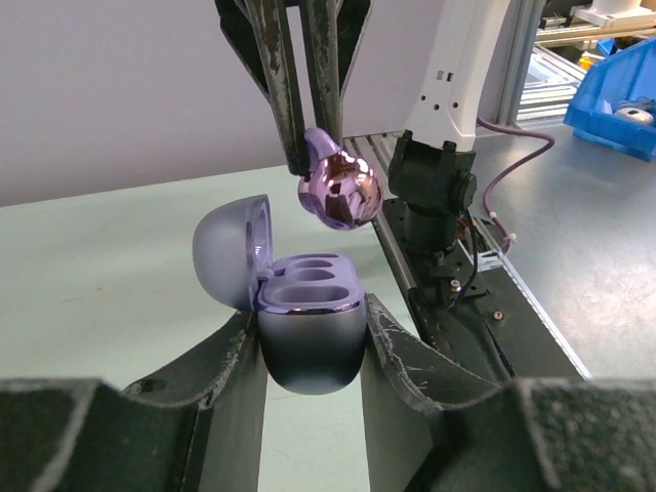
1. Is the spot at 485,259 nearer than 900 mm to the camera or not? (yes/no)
yes
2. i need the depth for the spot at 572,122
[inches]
28 in
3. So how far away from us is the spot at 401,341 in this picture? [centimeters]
10 cm
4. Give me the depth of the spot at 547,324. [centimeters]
45 cm
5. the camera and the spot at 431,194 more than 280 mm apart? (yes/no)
yes
